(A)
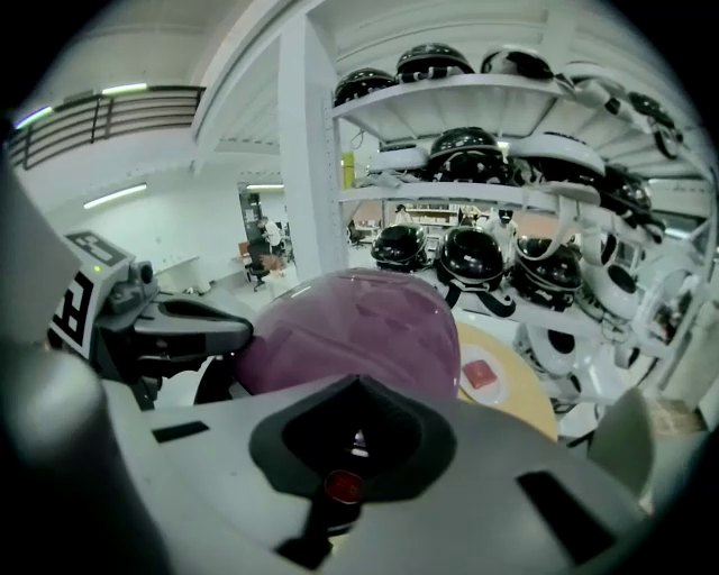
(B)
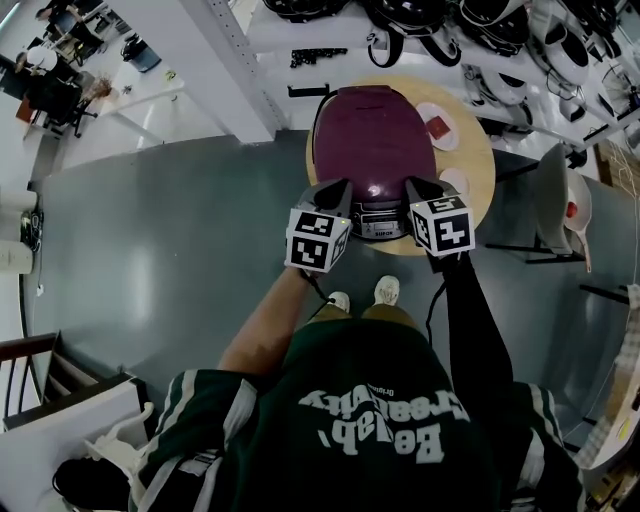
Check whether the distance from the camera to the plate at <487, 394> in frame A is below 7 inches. no
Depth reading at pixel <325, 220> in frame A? 31.0 inches
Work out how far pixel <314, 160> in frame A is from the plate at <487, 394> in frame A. 39.2 inches
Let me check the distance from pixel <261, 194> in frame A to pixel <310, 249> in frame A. 203.2 inches
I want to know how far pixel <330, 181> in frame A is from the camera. 28.6 inches
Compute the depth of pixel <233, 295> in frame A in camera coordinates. 103.1 inches
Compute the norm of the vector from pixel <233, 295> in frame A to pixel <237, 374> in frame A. 129.8 inches
